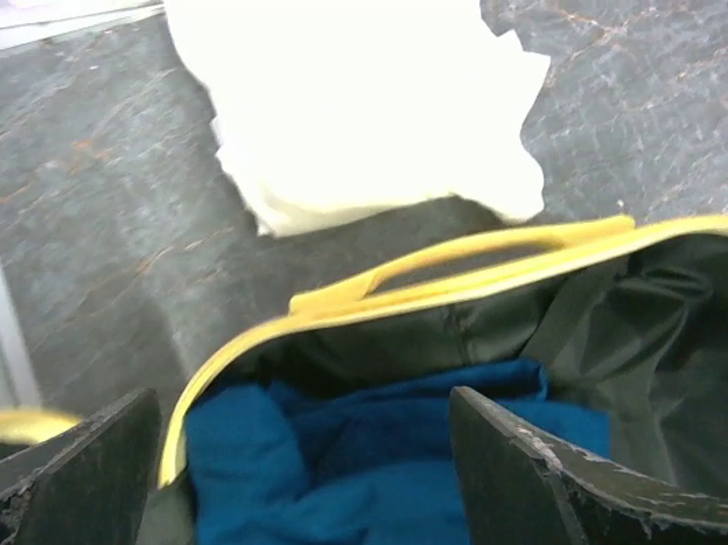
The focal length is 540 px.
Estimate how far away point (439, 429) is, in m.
0.337
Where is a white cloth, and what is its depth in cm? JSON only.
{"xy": [359, 108], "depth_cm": 36.0}
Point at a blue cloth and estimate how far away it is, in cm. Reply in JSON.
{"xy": [335, 542], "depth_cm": 28.4}
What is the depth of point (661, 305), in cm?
38.3
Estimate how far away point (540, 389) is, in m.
0.347
